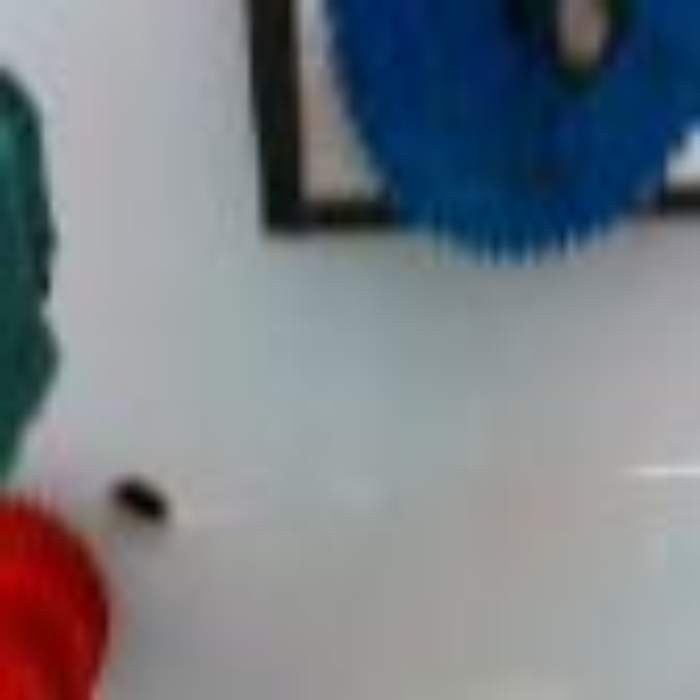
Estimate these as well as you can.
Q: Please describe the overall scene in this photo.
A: The photo is a blurry close view of several objects on a pale, smooth surface. A blue disc with a toothed edge overlaps a dark-edged frame at the top, while a green object and a red ridged round object are partly visible on the left. A small dark oval item lies near the red one.
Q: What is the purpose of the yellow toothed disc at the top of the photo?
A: The toothed disc is blue, not yellow; its purpose is unclear.
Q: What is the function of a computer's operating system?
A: An operating system manages a computer's hardware and provides services that allow programs to run.
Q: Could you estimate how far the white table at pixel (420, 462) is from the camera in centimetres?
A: 34.2
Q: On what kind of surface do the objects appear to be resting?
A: A smooth, pale, slightly glossy surface.
